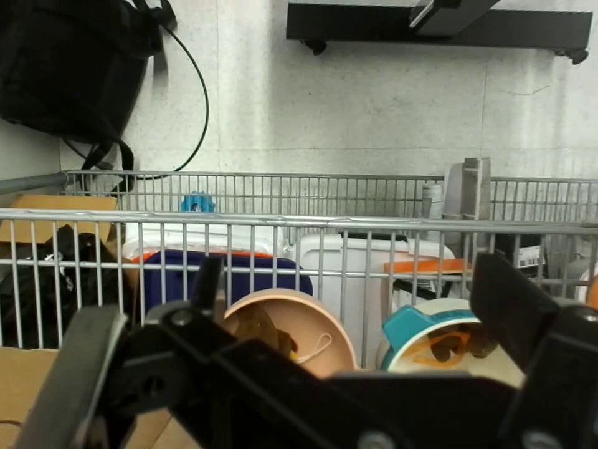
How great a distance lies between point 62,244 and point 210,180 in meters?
0.400

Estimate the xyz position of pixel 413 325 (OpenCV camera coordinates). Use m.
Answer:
(0.082, 0.073, 0.336)

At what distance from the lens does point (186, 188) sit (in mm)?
1083

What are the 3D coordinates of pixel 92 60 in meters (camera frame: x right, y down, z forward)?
(-0.385, -0.306, 0.827)

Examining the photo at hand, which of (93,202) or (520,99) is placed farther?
(520,99)

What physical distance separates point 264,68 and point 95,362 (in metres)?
1.040

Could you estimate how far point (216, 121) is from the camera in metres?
1.081

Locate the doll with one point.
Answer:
[260,330]

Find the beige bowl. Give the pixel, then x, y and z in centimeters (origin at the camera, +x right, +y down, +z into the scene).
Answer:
[331, 340], at (2.5, 9.2, 36.7)

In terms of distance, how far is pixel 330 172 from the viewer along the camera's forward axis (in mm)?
1088

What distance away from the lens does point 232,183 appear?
106.3cm

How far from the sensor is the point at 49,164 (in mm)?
1028

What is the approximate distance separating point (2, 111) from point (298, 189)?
595 millimetres

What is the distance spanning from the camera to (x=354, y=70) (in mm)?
1050

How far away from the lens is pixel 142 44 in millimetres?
913

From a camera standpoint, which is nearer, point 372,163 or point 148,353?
point 148,353

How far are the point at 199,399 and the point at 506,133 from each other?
42.93 inches

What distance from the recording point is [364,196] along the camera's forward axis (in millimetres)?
1043

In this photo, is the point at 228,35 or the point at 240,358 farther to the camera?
the point at 228,35
